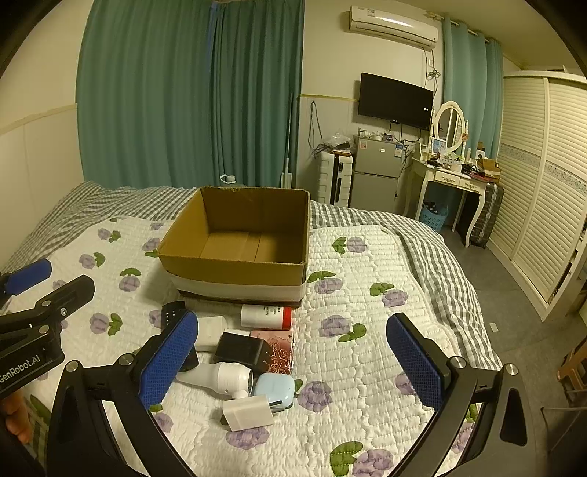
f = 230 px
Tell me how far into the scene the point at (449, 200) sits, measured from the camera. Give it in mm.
Estimated at 1937 millimeters.
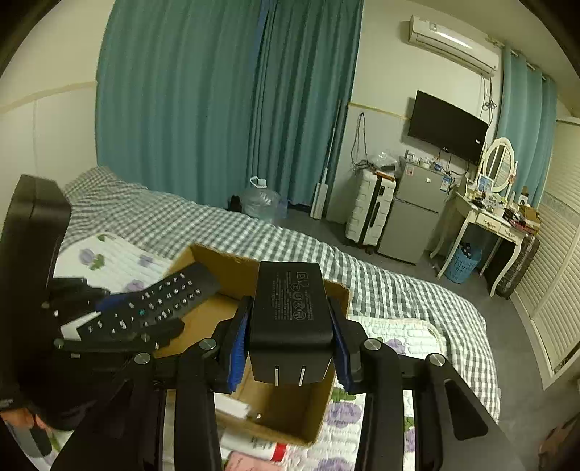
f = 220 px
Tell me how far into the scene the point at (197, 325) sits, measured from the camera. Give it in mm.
Estimated at 305 millimeters.
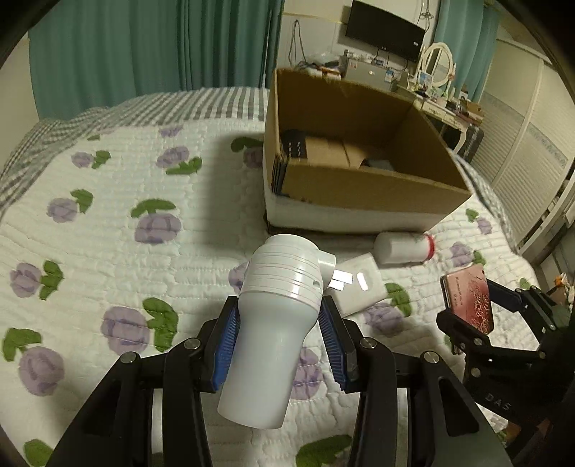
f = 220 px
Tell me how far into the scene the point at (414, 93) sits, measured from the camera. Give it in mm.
Estimated at 1240 millimeters.
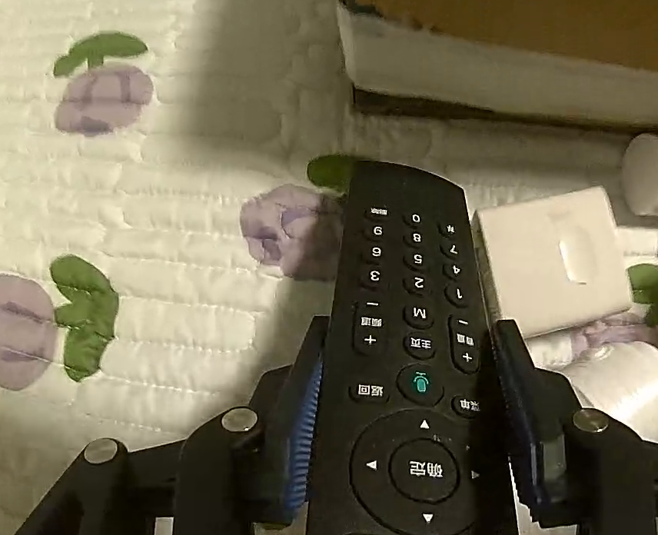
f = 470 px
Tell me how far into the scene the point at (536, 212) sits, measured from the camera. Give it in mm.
Estimated at 154 millimeters.
